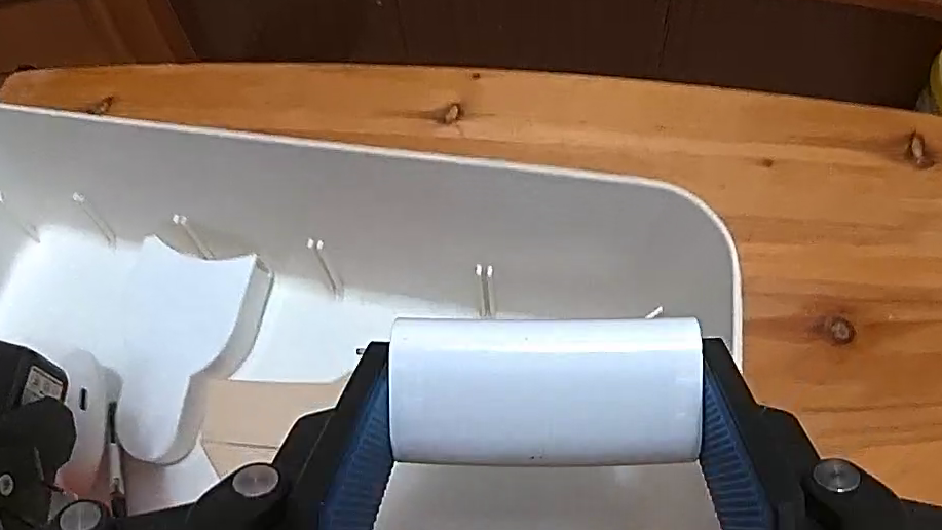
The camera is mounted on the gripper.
In the picture, is the white charger further left or further right than the large white plastic bin at pixel (729, 277)?
left
Relative to where the large white plastic bin at pixel (729, 277) is, is the white charger farther from the lens or closer to it?
closer
To get to the white charger, does the large white plastic bin at pixel (729, 277) need to travel up or down in the frame?
down
